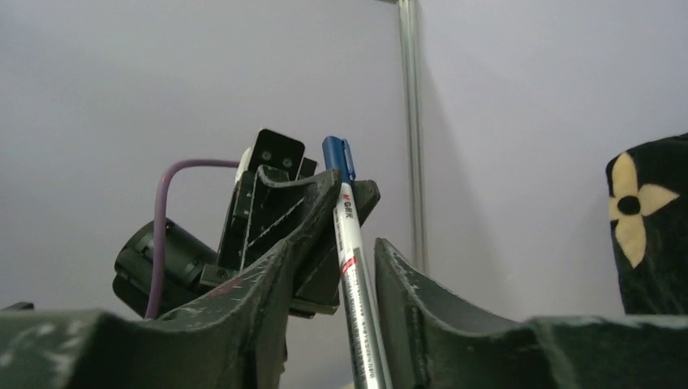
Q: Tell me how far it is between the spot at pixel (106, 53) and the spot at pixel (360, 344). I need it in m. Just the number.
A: 0.706
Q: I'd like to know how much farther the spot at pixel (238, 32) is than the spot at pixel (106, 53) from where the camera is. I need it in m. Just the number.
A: 0.114
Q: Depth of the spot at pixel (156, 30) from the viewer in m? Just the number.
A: 0.635
